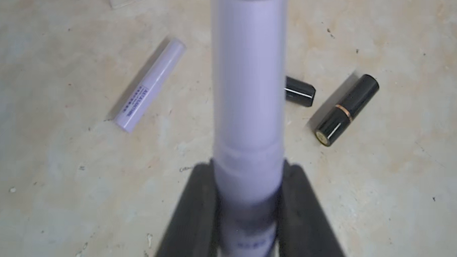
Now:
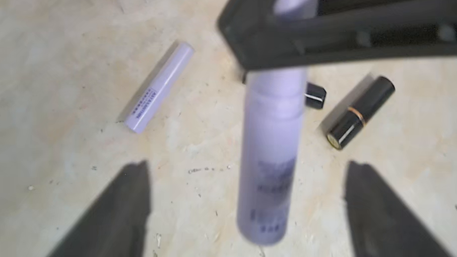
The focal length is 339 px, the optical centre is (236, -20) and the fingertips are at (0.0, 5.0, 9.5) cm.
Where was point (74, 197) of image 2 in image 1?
[60, 198]
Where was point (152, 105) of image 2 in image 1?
[143, 102]
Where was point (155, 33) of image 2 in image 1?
[145, 29]
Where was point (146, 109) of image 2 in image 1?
[137, 107]
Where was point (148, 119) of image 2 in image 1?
[139, 117]
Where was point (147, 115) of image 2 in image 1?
[138, 113]
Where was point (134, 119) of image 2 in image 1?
[124, 117]
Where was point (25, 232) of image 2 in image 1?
[8, 237]
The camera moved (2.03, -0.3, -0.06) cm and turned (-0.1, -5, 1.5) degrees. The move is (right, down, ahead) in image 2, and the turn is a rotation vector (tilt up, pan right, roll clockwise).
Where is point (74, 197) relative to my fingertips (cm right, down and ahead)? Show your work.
Match in image 1: (60, 198)
Lens distortion: small
Corrected for the turn = (60, 198) rotated by (0.1, 5, -1.5) degrees = (102, 193)
Parallax in x = 102 - 74 = 28 px
Pixels from centre = 102 - 236 = -134 px
Depth = (focal length * move right - pixels from centre * move ahead) / parallax = (339 * 2.03 - (-134) * (-0.06)) / 28 = (688.17 - 8.04) / 28 = 680.13 / 28 = 24.3 cm
Right of the camera: about -11.7 cm
Down from the camera: about 14.5 cm
Offset = (right, down, depth) - fingertips = (-11.7, 14.5, 24.3) - (0.0, 5.0, 9.5) = (-11.7, 9.5, 14.8) cm
If I closed now, would that point be between the fingertips? no
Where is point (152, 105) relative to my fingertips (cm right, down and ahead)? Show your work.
Match in image 1: (143, 102)
Lens distortion: small
Corrected for the turn = (143, 102) rotated by (0.1, 5, -1.5) degrees = (177, 101)
Parallax in x = 177 - 152 = 25 px
Pixels from centre = 177 - 236 = -59 px
Depth = (focal length * move right - pixels from centre * move ahead) / parallax = (339 * 2.03 - (-59) * (-0.06)) / 25 = (688.17 - 3.54) / 25 = 684.63 / 25 = 27.4 cm
Right of the camera: about -6.9 cm
Down from the camera: about 9.4 cm
Offset = (right, down, depth) - fingertips = (-6.9, 9.4, 27.4) - (0.0, 5.0, 9.5) = (-6.9, 4.4, 17.9) cm
If I closed now, would that point be between the fingertips? no
